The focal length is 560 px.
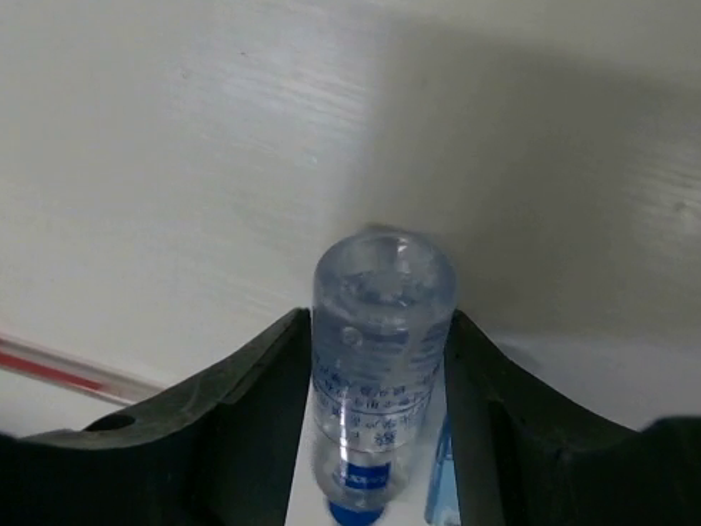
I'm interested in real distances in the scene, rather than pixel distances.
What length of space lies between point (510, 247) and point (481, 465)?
0.192 ft

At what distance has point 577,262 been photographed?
12.3 centimetres

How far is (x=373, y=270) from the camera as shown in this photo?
13.6 cm

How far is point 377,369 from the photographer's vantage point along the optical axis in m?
0.135

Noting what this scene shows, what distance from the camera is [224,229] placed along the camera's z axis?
0.497ft

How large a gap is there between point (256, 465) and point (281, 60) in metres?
0.077

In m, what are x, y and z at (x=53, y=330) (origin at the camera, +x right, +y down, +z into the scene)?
(-0.108, 0.025, 0.213)

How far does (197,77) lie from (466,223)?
0.221ft

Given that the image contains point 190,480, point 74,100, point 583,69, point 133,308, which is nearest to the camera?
point 190,480

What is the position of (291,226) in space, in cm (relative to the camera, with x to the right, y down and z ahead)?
(-1.4, -0.9, 14.3)

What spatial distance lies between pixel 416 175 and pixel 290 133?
0.097ft

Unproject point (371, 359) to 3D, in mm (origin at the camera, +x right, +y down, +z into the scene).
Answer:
(5, 23, 134)

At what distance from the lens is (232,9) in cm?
11.1

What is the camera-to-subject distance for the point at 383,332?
0.130 metres

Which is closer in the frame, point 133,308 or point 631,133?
point 631,133

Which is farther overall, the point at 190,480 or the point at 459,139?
the point at 459,139

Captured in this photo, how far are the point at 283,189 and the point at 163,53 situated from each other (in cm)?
3.9

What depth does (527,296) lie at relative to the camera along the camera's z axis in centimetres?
13.4

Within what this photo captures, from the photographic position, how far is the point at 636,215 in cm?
11.1

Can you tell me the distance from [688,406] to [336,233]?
0.336ft

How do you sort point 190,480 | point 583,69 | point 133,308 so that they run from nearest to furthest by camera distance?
point 190,480, point 583,69, point 133,308

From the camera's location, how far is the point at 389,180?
12.5cm
